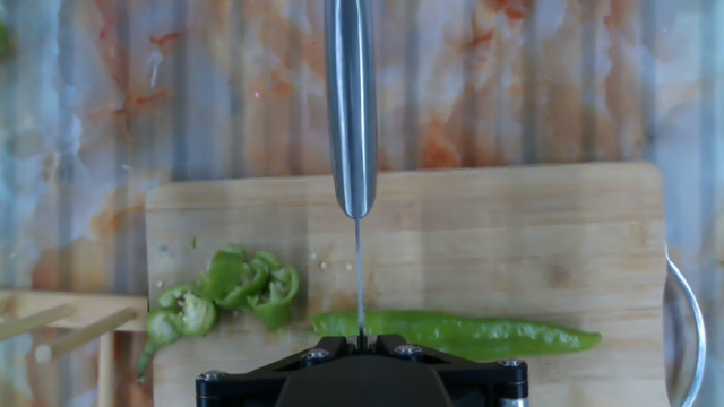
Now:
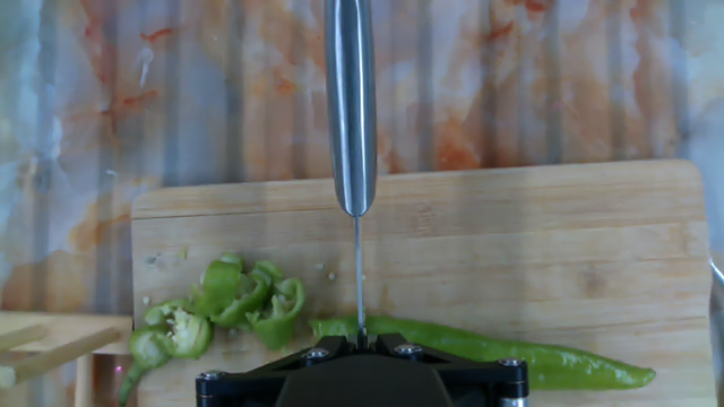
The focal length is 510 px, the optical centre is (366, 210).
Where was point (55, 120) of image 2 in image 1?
[75, 117]
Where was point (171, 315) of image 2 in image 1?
[181, 298]
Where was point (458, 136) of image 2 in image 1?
[441, 137]
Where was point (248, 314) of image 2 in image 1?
[249, 298]
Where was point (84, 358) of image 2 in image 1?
[106, 335]
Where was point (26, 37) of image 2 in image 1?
[45, 41]
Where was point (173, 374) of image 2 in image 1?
[184, 349]
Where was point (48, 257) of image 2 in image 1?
[71, 243]
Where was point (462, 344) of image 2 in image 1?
[437, 326]
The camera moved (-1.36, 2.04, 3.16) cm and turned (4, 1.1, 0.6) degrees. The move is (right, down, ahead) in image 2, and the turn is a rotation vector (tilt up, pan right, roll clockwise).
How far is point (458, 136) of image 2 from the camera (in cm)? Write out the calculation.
In image 1: (441, 137)
Lens distortion: small
With the camera's turn undone = (441, 137) rotated by (-4, -1.1, -0.6) degrees = (430, 172)
Parallax in y = 172 − 136 = 36 px
Pixels from centre = 172 − 210 = -38 px
Depth = (focal length × move down − pixels from centre × move ahead) / parallax = (510 × 2.04 − (-38) × 3.16) / 36 = (1040.4 − (-120.08)) / 36 = 1160.48 / 36 = 32.2 cm
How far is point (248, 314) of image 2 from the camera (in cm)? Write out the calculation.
In image 1: (249, 298)
Lens distortion: small
With the camera's turn undone = (249, 298) rotated by (-4, -1.1, -0.6) degrees = (238, 337)
Parallax in y = 337 − 314 = 23 px
Pixels from centre = 337 − 210 = 127 px
Depth = (focal length × move down − pixels from centre × move ahead) / parallax = (510 × 2.04 − 127 × 3.16) / 23 = (1040.4 − 401.32) / 23 = 639.08 / 23 = 27.8 cm
